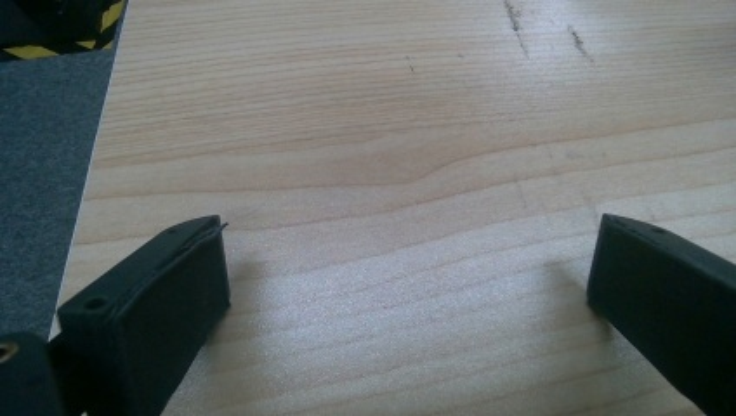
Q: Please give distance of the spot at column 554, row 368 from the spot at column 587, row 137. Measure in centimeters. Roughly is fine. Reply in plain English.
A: It's about 7 cm.
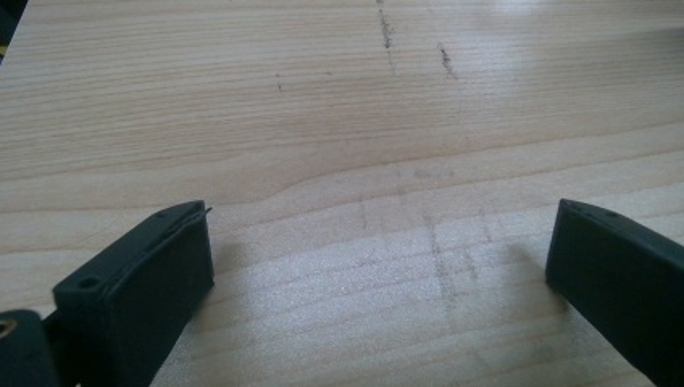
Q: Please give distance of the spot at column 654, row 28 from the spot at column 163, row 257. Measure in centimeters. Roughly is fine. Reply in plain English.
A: It's about 20 cm.
